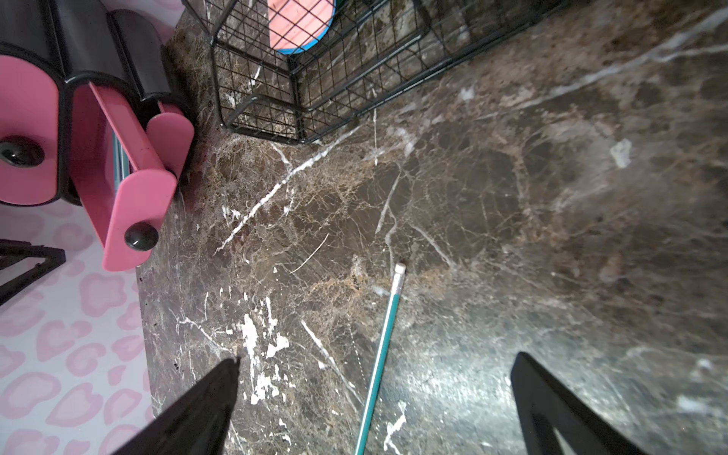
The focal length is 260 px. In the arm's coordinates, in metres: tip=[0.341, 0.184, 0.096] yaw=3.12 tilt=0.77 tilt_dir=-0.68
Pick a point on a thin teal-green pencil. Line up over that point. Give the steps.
Thin teal-green pencil: pixel (393, 300)
Spot straight below the gripper: (451, 313)
Offset right in the image: about -0.038 m
Offset up in the image: about 0.002 m
Image right, in the arm's axes = (cos(yaw), sin(yaw)) = (cos(3.12), sin(3.12)) = (-1.000, 0.022)
Image up, in the arm's axes = (-sin(yaw), cos(yaw)) = (-0.022, -1.000)
Move = offset right * image right + offset up * image up = -0.038 * (-1.000, 0.022) + 0.002 * (-0.022, -1.000) = (0.038, -0.003) m
New position = tip + move = (0.341, 0.184) + (0.038, -0.003) = (0.379, 0.181) m
Length of the move = sqrt(0.038^2 + (-0.003)^2) = 0.038 m
Lined up before moving (within 0.02 m)? 0.038 >= 0.02, so no
